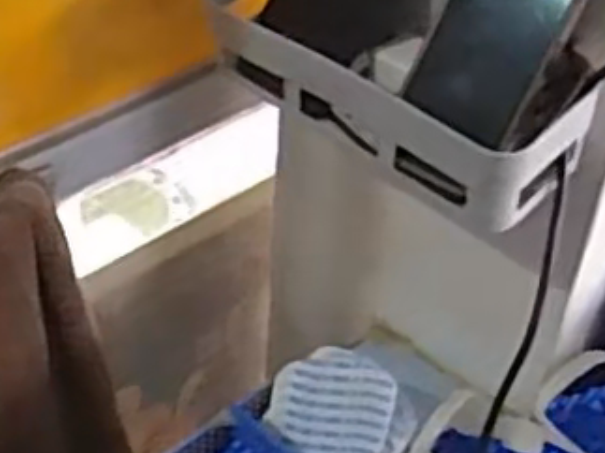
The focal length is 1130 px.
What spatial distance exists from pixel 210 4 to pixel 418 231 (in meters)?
0.23

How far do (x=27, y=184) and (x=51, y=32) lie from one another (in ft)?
0.38

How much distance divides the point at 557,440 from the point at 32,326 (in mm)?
393

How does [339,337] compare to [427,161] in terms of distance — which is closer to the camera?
[427,161]

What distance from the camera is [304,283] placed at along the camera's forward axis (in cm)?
104.3

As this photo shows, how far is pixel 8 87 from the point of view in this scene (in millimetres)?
741

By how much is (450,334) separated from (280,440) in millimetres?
157

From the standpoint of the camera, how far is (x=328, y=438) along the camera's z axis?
814 millimetres

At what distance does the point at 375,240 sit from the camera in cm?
90.7

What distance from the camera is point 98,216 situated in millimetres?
2515

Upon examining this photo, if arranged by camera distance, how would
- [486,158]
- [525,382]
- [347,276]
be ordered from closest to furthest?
[486,158] < [525,382] < [347,276]

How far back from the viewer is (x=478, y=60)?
0.66m

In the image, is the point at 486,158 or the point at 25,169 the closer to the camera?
the point at 486,158

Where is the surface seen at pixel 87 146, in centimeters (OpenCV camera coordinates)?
(-15.8, -5.8, 82.4)

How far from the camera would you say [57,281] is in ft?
2.69

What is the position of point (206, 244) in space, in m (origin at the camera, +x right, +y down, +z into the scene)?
(-0.087, 0.016, 1.028)

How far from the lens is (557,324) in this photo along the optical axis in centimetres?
81.3

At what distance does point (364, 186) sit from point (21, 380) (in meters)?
0.30

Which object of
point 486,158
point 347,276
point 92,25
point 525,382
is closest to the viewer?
point 486,158

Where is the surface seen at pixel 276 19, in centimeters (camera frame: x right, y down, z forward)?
(-1.8, -13.9, 75.5)

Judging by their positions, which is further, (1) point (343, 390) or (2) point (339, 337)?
(2) point (339, 337)

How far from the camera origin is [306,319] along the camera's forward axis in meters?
1.06

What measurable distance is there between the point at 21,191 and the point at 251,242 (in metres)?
0.31
